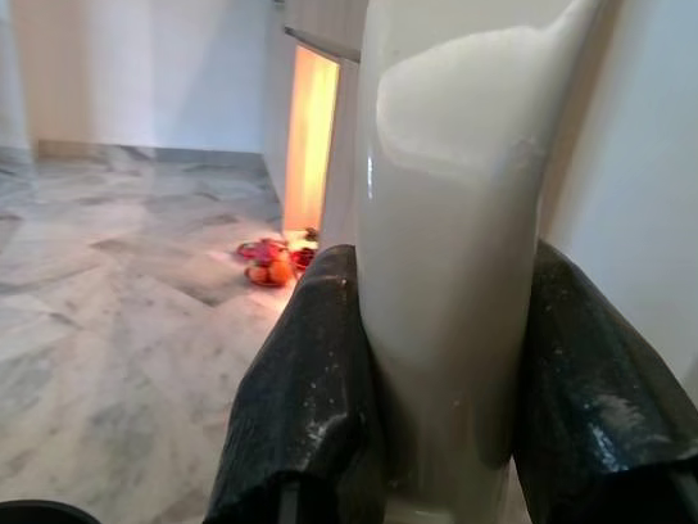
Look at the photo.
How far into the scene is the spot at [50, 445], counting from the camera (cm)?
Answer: 100.8 cm
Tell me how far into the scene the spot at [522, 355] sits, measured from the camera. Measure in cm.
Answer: 6.1 cm
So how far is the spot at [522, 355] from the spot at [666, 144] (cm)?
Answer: 96.6 cm
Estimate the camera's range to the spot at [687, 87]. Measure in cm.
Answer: 82.2 cm
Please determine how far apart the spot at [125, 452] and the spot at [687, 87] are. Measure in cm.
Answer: 118.9 cm
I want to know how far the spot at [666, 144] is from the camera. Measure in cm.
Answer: 85.2 cm
